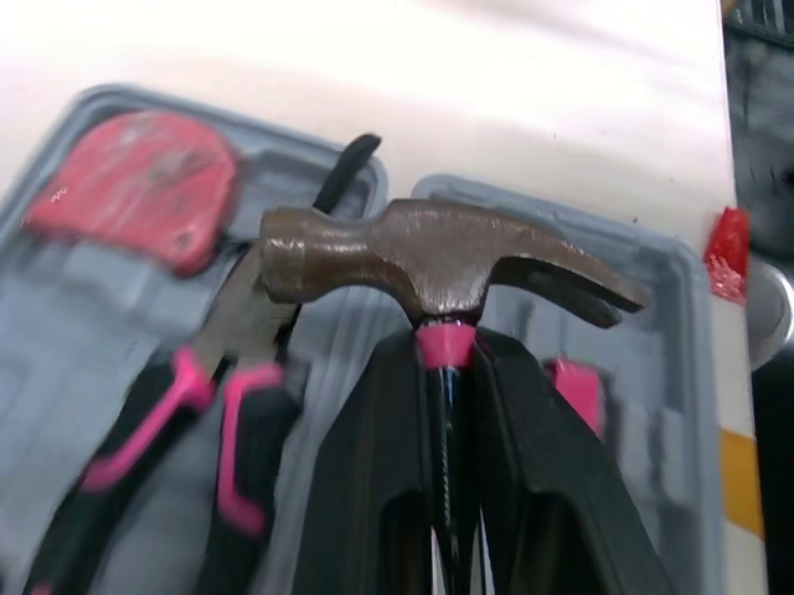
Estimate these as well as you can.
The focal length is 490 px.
Distance between the red tape measure at [135, 186] and the hammer at [447, 258] please
(in cm) Round it. Write numbers in words.
=> Thirteen centimetres.
